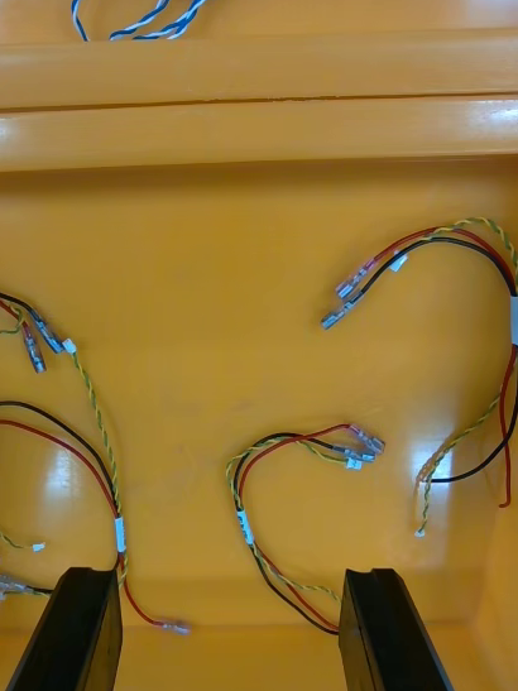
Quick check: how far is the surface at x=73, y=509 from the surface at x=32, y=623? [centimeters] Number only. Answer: 9.5
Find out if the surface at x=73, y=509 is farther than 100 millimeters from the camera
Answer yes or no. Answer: Yes.
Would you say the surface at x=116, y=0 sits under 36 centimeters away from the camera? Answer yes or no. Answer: Yes.
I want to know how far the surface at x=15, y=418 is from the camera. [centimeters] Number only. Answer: 23.8
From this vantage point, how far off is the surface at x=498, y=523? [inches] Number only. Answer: 11.0
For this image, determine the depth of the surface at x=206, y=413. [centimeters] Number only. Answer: 24.3
